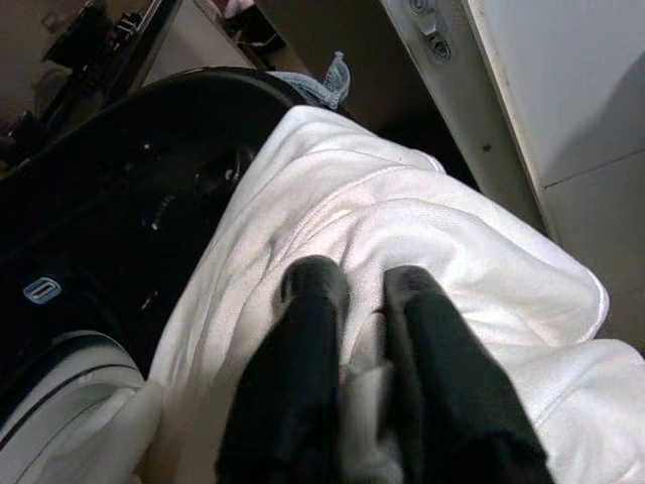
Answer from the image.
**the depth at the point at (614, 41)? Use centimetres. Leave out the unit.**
25.3

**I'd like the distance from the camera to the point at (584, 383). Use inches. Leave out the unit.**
4.0

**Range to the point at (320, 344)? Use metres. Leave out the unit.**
0.066

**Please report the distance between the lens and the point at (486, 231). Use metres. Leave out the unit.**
0.124

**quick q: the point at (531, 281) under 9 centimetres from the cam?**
nope

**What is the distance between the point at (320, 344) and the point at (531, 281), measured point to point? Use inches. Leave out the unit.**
3.5

